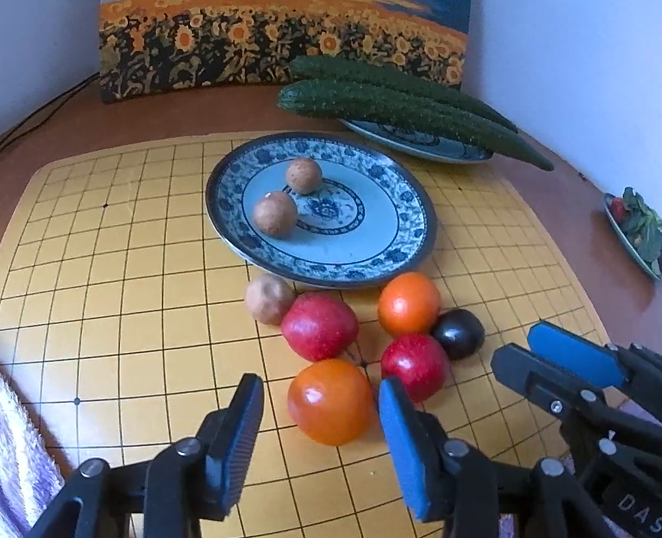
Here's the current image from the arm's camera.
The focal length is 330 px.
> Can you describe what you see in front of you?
I see a plate holding two round brown items on a grid-lined board, with orange, red, brown and dark round items in front of it, long green cucumbers behind, and black and blue gripper fingers in the foreground.
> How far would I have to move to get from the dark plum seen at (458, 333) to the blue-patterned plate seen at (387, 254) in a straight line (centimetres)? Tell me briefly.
~6.7 centimetres
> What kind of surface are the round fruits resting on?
A yellowish board with grid lines
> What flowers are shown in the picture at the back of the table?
Sunflowers
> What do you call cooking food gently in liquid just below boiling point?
Simmering
